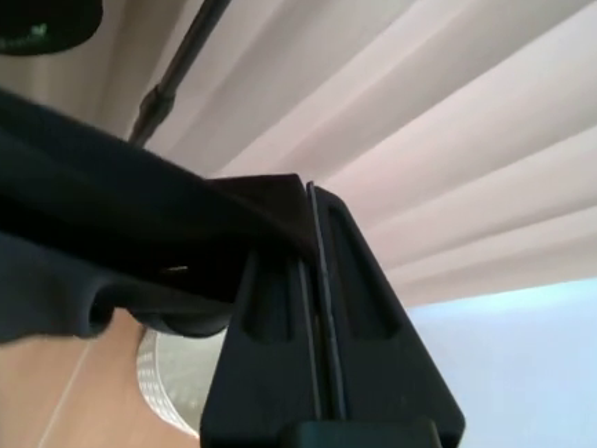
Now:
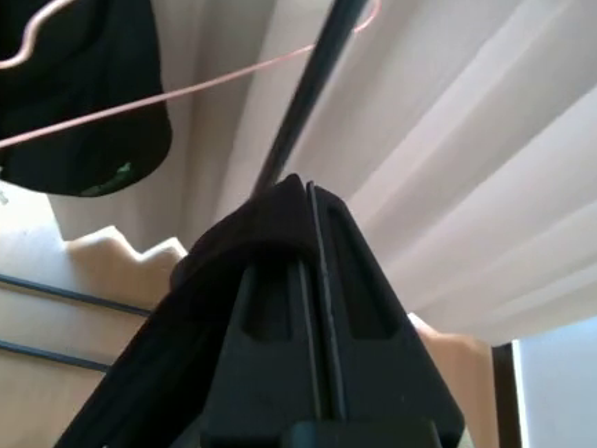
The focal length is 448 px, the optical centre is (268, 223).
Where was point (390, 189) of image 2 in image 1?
[310, 128]
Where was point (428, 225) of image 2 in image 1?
[335, 172]
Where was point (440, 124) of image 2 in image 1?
[368, 71]
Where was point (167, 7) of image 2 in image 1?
out of view
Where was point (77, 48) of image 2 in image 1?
out of view
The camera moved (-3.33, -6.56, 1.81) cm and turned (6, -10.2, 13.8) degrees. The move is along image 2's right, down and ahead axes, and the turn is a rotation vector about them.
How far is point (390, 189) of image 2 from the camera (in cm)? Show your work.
Same point in image 1: (310, 128)
Lens distortion: small
Without the rotation = (310, 128) rotated by (-6, 10.2, -13.8) degrees = (372, 157)
Shift in y = 157 - 189 = -32 px
Pixels from centre = 157 - 223 = -66 px
Depth = (focal length × move down - pixels from centre × move ahead) / shift = (448 × (-6.56) - (-66) × 1.81) / (-32) = (-2938.88 - (-119.46)) / (-32) = -2819.42 / (-32) = 88.1 cm
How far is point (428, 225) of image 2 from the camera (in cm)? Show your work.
Same point in image 1: (335, 172)
Lens distortion: small
Without the rotation = (335, 172) rotated by (-6, 10.2, -13.8) degrees = (409, 193)
Shift in y = 193 - 225 = -32 px
Pixels from centre = 193 - 223 = -30 px
Depth = (focal length × move down - pixels from centre × move ahead) / shift = (448 × (-6.56) - (-30) × 1.81) / (-32) = (-2938.88 - (-54.3)) / (-32) = -2884.58 / (-32) = 90.1 cm
